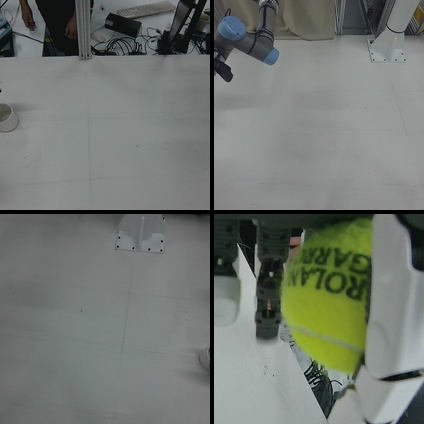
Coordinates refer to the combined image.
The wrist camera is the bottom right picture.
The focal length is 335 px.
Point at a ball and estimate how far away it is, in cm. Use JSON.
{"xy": [330, 313], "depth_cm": 10.4}
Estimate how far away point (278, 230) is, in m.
0.134
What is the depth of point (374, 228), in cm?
8.1
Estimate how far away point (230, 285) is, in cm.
13.4
